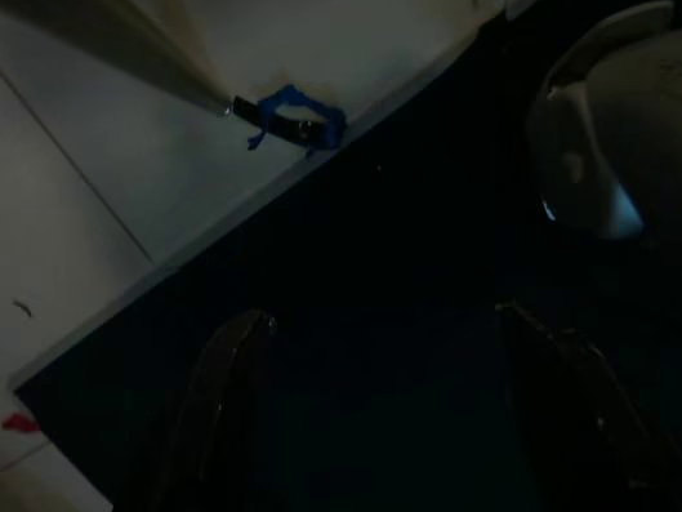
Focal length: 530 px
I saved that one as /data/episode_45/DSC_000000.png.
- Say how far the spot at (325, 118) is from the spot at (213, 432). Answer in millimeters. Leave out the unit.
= 419
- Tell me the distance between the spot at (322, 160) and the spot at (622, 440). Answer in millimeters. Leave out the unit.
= 422
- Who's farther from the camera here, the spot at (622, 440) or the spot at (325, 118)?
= spot at (325, 118)
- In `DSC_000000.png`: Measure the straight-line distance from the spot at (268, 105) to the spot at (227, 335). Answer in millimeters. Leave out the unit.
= 402
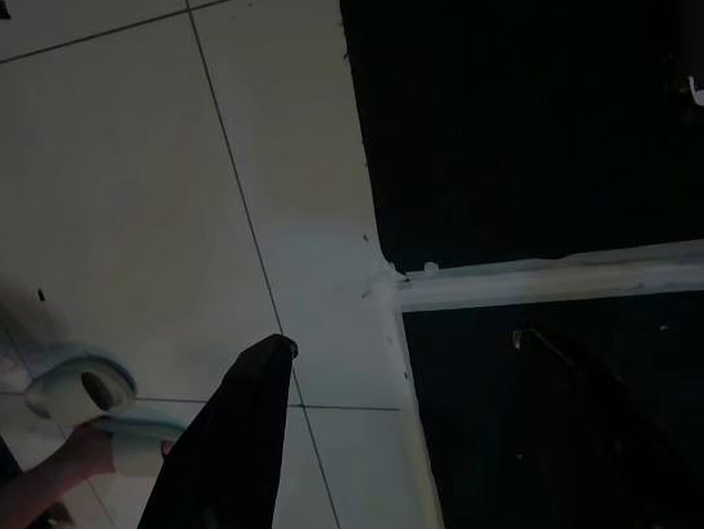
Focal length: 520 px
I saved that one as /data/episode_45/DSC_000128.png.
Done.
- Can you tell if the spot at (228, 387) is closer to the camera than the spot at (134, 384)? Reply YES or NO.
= YES
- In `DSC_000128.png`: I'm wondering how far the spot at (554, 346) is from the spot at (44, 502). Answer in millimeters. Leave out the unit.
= 1301
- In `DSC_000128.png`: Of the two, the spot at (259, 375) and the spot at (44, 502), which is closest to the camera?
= spot at (259, 375)
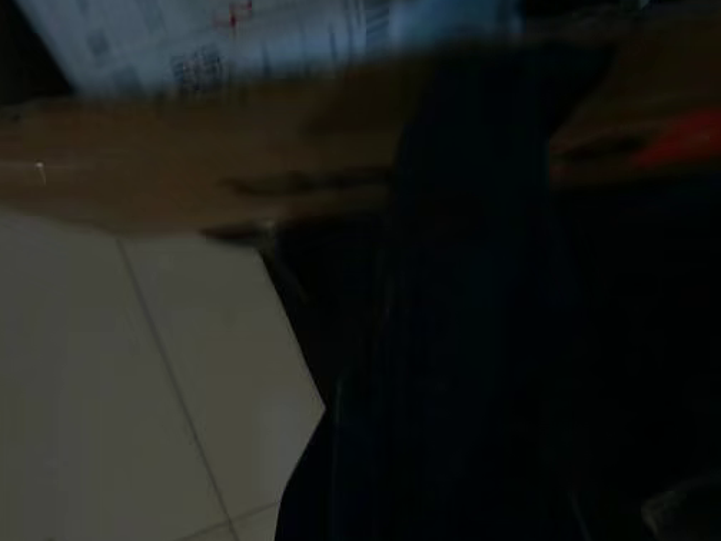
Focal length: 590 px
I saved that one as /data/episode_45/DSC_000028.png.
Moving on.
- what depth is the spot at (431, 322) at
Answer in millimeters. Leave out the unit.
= 67
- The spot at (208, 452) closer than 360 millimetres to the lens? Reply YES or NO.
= NO
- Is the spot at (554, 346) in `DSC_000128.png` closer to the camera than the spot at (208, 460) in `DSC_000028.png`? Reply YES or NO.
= YES
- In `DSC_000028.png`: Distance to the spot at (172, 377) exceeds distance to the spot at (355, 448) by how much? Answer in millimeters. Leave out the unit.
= 788
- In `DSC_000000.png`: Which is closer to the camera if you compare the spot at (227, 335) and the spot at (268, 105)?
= spot at (227, 335)
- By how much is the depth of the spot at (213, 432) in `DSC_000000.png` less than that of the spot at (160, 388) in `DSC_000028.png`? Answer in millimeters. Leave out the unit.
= 783
